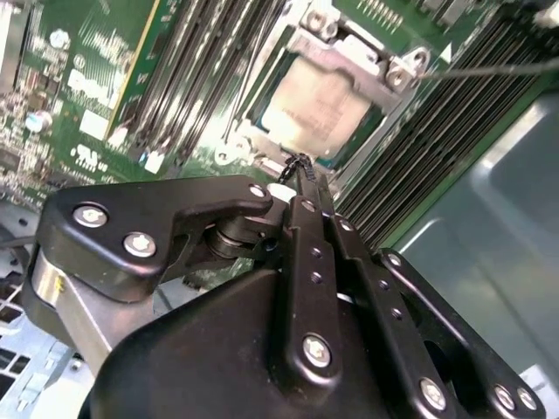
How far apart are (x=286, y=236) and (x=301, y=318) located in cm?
4.0

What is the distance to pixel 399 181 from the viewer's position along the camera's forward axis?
0.637ft

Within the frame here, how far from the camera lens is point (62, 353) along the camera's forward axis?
219 millimetres

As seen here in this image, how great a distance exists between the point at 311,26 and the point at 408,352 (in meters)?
0.139

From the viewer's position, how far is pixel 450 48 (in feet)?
0.528

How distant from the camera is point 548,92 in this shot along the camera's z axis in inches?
6.67

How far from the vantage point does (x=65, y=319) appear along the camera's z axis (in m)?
0.074

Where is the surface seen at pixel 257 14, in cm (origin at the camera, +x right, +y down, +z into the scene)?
(-1.0, -8.6, 15.4)

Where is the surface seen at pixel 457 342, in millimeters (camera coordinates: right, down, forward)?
(52, 39, 99)

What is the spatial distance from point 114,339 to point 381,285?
6.9 cm

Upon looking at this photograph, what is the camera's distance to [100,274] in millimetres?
68

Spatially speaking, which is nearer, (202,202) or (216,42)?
(202,202)

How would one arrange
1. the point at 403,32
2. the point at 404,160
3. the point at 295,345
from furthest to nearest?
the point at 404,160 > the point at 403,32 > the point at 295,345

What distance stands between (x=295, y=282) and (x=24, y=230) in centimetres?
23.4

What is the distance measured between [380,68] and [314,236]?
10.2 centimetres

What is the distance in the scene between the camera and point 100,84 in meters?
0.172

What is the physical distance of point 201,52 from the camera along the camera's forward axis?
0.529 ft

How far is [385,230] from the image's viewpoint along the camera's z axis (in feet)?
0.690

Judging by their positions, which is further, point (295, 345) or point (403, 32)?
point (403, 32)

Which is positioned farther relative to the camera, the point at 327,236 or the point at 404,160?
the point at 404,160

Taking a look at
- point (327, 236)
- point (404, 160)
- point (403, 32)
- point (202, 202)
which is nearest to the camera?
point (202, 202)

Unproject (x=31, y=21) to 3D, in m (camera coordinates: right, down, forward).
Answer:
(-0.114, -0.086, 0.158)

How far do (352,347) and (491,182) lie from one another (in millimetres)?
142
